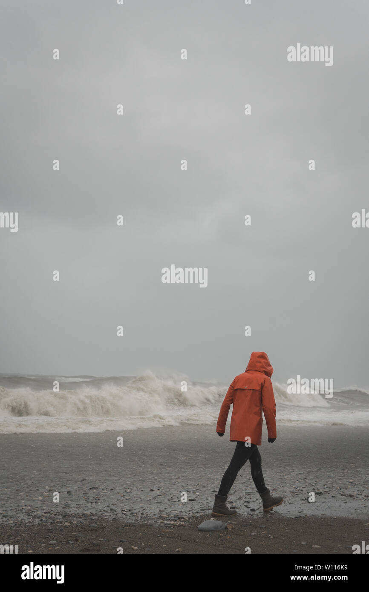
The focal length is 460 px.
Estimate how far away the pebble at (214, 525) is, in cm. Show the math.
Opposite edges: (198, 526), (227, 525)
True size ≈ 33.3 cm
Size in the image = √((227 - 198)² + (526 - 525)²) = 29 px
Distance from the camera = focal length · true size / size in the image = 460 · 33.3 / 29 = 528.2 cm
